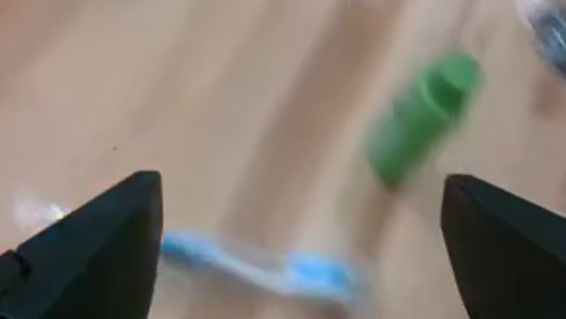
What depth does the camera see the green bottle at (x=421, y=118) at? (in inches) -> 12.1
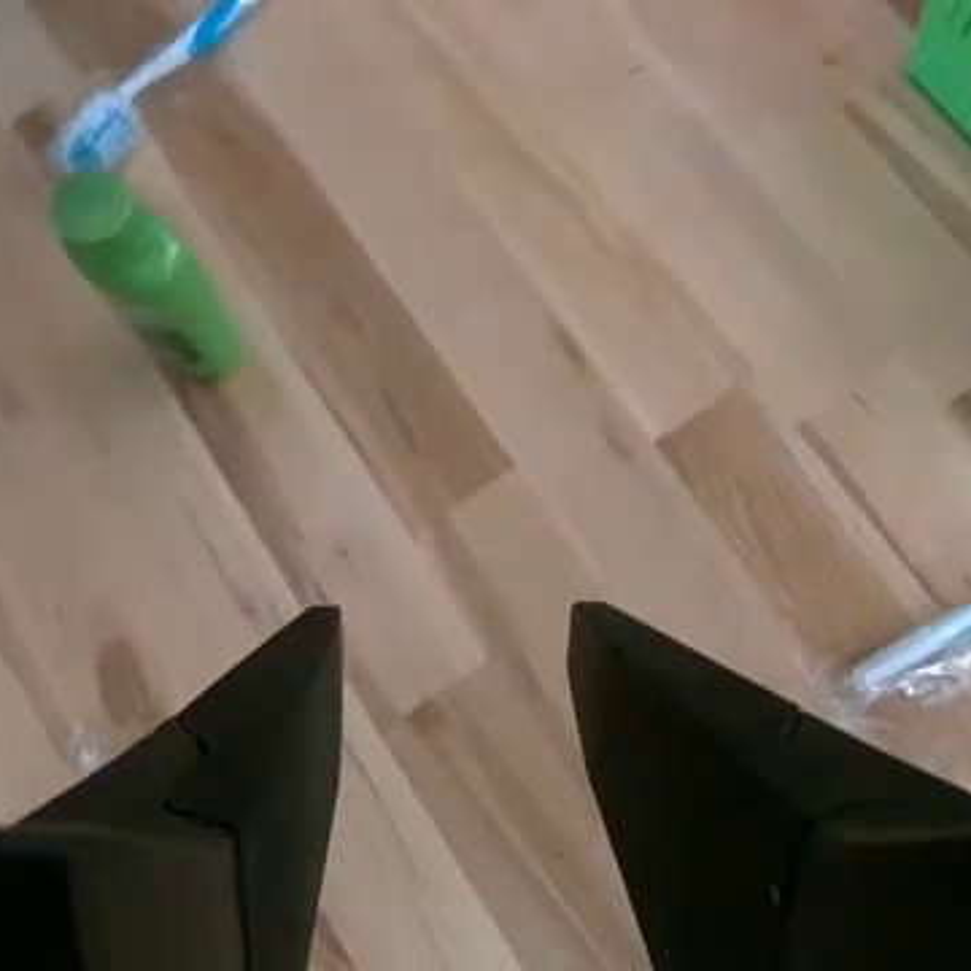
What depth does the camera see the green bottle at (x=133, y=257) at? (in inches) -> 9.3
